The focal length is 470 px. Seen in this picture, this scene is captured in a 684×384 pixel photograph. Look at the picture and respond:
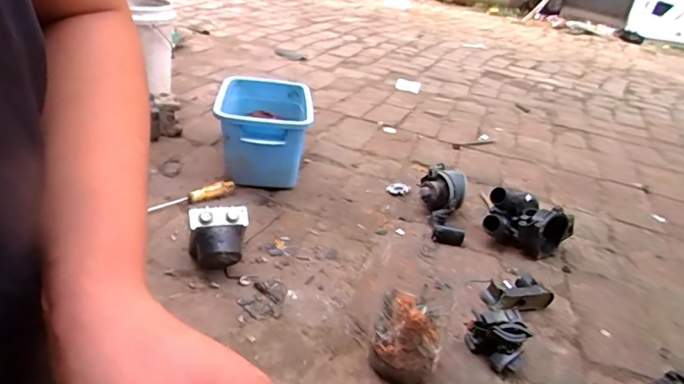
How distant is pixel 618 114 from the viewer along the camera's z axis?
183.5 centimetres

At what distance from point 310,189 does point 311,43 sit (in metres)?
1.445

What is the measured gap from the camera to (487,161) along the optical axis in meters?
1.287

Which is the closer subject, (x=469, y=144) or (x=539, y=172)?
(x=539, y=172)

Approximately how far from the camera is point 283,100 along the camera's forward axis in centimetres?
111.6

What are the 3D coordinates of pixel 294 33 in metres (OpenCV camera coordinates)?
(-0.258, -0.857, 2.523)

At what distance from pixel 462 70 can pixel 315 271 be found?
1799 mm

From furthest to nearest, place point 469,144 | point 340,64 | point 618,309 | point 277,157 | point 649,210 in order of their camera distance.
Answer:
1. point 340,64
2. point 469,144
3. point 649,210
4. point 277,157
5. point 618,309

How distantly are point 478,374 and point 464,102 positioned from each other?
1363 millimetres

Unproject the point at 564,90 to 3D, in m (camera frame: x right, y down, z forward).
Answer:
(1.047, -0.478, 2.194)

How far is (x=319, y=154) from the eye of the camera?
116.9 centimetres

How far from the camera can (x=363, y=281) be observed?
0.759 meters

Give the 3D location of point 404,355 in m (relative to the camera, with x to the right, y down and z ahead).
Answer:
(0.076, 0.199, 0.566)

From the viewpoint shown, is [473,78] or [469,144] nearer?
[469,144]

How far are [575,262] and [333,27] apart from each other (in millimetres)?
2242

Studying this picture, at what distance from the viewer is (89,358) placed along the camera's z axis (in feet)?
0.556

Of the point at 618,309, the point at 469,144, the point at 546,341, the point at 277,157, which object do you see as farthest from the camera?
the point at 469,144

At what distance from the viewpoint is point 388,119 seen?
1520mm

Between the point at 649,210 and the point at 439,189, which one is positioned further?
the point at 649,210

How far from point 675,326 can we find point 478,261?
312 mm

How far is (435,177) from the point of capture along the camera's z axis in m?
0.966

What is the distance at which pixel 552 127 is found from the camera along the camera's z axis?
1.629 metres

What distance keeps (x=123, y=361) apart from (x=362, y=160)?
1.043 metres
